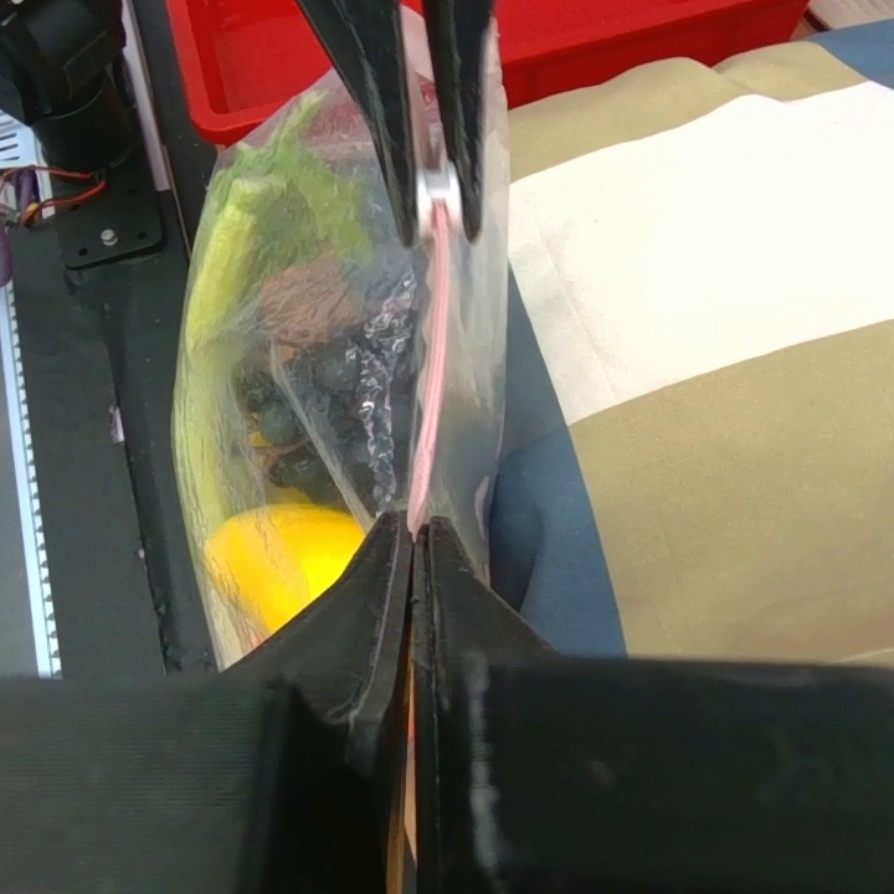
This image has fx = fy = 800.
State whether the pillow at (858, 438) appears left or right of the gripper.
Right
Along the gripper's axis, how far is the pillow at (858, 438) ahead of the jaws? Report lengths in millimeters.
Approx. 115mm
